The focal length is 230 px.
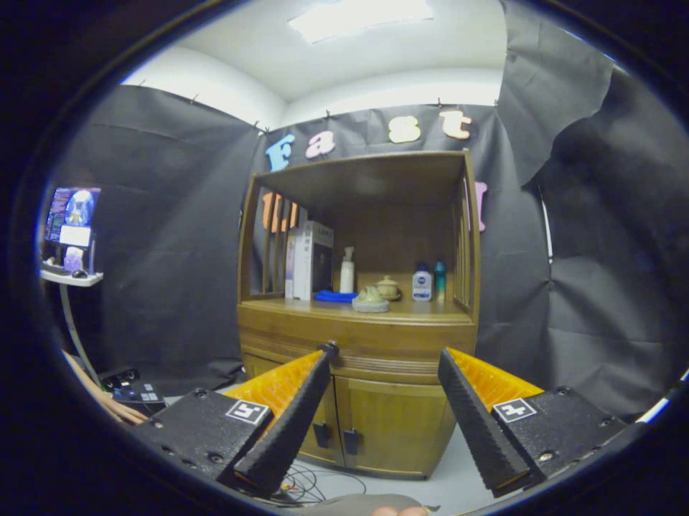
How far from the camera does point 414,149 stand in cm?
110.5

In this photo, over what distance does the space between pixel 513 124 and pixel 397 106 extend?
2.579 feet

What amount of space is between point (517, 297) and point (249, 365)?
1034 millimetres

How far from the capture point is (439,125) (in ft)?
3.49

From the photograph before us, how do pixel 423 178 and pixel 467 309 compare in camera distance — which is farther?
pixel 423 178

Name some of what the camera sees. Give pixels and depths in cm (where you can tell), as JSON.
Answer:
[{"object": "brown wooden cabinet", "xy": [359, 344], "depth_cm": 42.2}, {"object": "countertop", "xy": [415, 309]}]

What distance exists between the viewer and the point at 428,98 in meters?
1.19

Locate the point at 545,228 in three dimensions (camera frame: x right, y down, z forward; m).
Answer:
(0.884, -0.159, 0.736)

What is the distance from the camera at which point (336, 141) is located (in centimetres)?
133.7

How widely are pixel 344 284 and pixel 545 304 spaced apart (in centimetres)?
85.4

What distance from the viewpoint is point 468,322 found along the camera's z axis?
1.190ft

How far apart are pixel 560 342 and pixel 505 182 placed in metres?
0.90

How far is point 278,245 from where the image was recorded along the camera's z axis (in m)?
0.72

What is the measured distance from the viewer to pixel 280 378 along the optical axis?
0.345ft

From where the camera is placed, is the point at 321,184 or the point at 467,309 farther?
the point at 321,184

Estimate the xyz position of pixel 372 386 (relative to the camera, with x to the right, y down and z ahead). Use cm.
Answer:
(4.4, 30.1, 40.0)

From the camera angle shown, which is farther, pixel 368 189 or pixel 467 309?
pixel 368 189

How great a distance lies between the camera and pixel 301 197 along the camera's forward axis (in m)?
0.77
